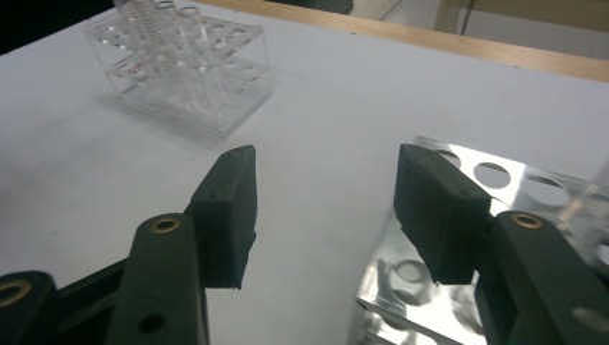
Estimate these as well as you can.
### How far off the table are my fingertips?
10.4 centimeters

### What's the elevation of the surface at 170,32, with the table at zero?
8.5 centimeters

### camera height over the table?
19.2 centimeters

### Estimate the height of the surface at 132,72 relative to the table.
3.2 centimeters

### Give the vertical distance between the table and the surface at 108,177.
0.0 centimeters

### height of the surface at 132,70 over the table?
3.3 centimeters

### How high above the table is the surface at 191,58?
7.0 centimeters

